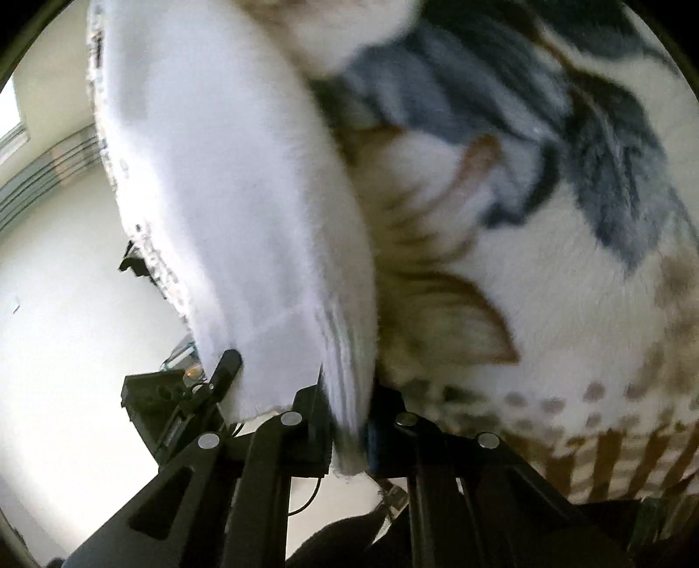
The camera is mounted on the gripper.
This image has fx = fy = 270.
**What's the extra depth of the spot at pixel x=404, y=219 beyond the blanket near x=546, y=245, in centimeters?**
Approximately 2.5 centimeters.

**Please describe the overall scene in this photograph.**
The photograph shows an indoor scene in which a black gripper pinches a piece of white fabric above a soft covering patterned with leaves and flowers. A pale wall is visible on the left, along with part of a bright window. The view appears tilted, and dark equipment can be seen near the lower left.

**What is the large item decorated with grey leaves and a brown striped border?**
It is a soft, plush fabric covering that resembles a blanket or bedspread.

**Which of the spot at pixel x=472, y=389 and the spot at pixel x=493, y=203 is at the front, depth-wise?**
The spot at pixel x=493, y=203.

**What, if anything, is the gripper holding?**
The gripper is holding the edge of a piece of white fabric between its black fingers.

